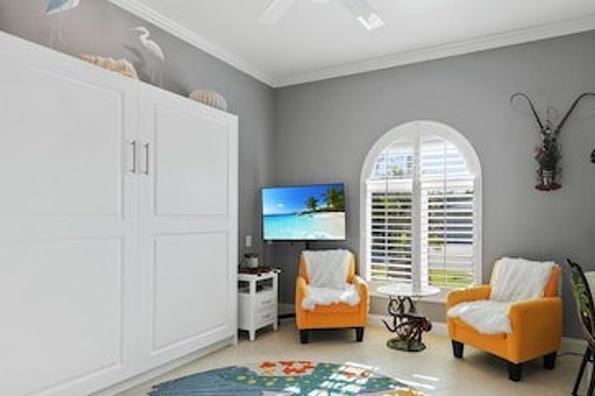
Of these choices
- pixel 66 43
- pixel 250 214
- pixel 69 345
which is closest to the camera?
pixel 69 345

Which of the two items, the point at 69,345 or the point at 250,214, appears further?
the point at 250,214

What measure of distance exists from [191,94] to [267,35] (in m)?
0.90

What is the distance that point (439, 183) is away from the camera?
387 centimetres

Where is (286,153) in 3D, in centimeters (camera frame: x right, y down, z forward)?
(-8, -53, 495)

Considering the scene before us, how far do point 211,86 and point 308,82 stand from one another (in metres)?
1.23

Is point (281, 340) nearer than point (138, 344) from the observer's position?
No

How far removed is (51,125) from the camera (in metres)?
2.43

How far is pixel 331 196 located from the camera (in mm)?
4329

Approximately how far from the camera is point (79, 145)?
2.56m

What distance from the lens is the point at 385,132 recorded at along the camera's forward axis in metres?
4.23

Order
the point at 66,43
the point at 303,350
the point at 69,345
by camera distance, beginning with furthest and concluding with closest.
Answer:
the point at 303,350
the point at 66,43
the point at 69,345

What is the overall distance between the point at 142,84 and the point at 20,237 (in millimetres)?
1270

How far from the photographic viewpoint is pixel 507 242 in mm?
3475

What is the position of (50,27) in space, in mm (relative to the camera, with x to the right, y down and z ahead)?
(-1585, -1109, 2866)

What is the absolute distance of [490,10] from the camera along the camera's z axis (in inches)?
124

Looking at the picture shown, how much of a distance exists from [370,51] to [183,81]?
73.8 inches

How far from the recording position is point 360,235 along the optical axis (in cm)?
429

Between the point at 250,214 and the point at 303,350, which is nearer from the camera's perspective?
the point at 303,350

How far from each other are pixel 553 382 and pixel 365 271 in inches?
80.8

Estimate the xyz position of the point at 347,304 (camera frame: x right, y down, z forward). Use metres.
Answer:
(0.50, 1.01, 3.60)

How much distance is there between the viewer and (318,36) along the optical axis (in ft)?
12.5

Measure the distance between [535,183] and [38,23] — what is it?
3.99 metres
